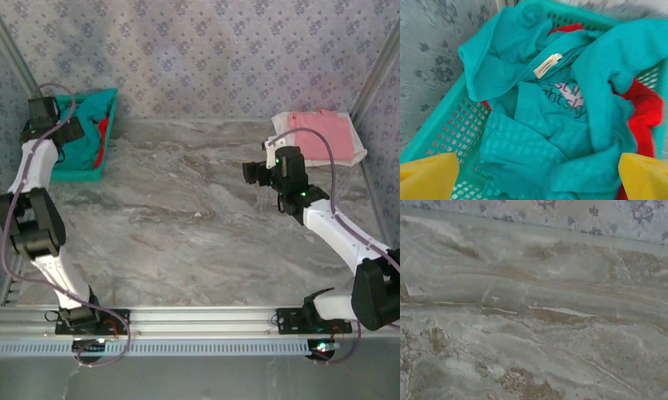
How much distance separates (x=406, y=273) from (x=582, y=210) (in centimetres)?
21.4

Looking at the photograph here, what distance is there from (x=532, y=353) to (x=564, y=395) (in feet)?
0.176

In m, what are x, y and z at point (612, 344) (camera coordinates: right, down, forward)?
(0.073, 0.041, 0.359)

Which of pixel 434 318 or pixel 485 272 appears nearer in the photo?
pixel 434 318

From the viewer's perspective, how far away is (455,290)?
0.420 m

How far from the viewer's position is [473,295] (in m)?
0.414

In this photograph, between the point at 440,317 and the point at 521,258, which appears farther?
the point at 521,258

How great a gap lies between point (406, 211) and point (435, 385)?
273 mm

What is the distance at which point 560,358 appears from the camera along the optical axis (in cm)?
35.2

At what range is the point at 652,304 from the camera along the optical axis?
391 millimetres

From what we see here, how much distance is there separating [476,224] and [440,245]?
0.178 feet

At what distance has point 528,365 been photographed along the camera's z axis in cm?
34.9

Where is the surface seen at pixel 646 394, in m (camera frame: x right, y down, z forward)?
(0.095, 0.080, 0.320)

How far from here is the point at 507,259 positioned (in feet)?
1.474

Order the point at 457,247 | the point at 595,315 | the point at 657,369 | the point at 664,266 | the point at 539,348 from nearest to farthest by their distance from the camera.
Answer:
the point at 657,369, the point at 539,348, the point at 595,315, the point at 664,266, the point at 457,247

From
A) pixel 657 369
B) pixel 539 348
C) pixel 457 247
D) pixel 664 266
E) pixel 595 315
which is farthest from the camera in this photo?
pixel 457 247

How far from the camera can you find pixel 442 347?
0.369 m

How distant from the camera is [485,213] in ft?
1.731

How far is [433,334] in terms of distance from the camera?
0.380m

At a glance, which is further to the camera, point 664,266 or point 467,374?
point 664,266

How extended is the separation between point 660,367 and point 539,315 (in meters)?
0.126

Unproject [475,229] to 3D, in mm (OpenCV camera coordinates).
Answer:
(-69, -83, 490)

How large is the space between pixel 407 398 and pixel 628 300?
0.229 meters
